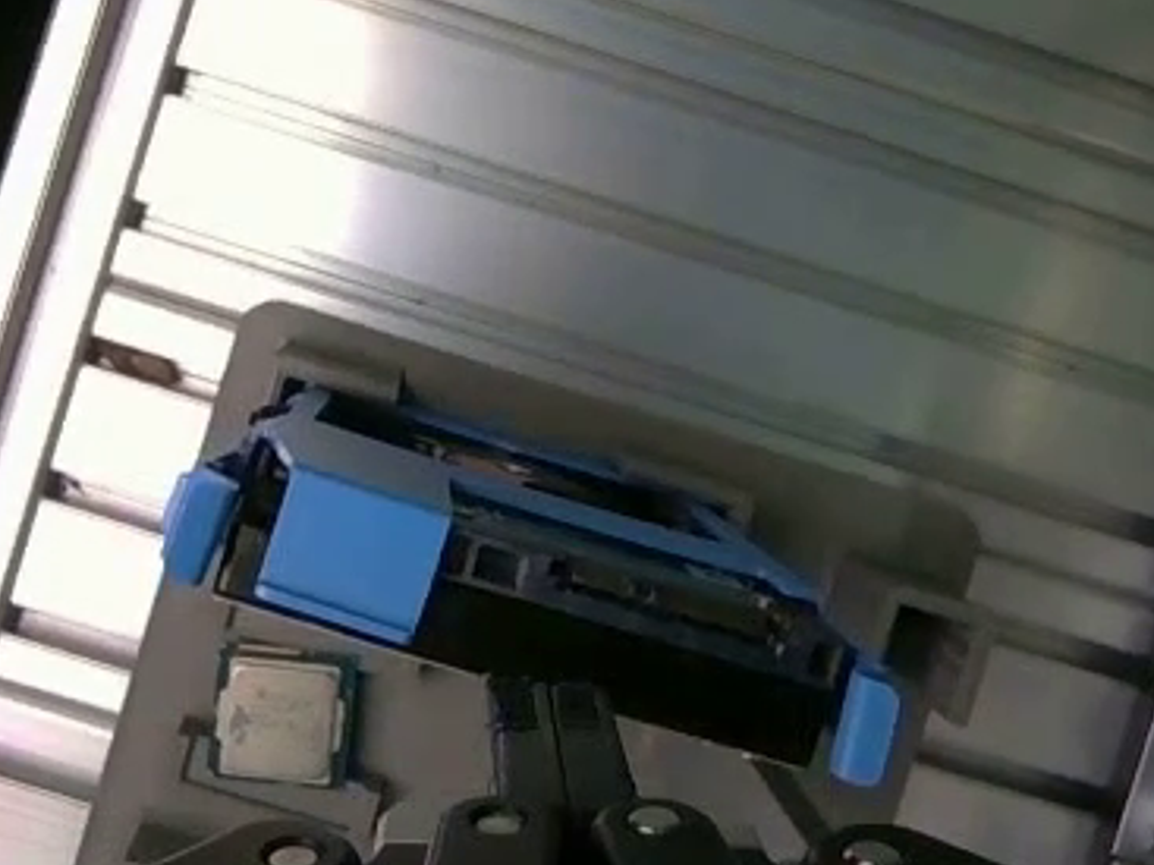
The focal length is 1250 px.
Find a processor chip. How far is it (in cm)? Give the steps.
Position in the image: (287, 703)
Edge pixels: (219, 709), (347, 724)
Apparent size = √((347 - 219)² + (724 - 709)²) = 129 px
Real size ≈ 3.4 cm
Distance from the camera = focal length · real size / apparent size = 1250 · 3.4 / 129 = 32.9 cm
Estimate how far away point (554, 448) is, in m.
0.337
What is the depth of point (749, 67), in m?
0.354
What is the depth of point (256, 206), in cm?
35.1
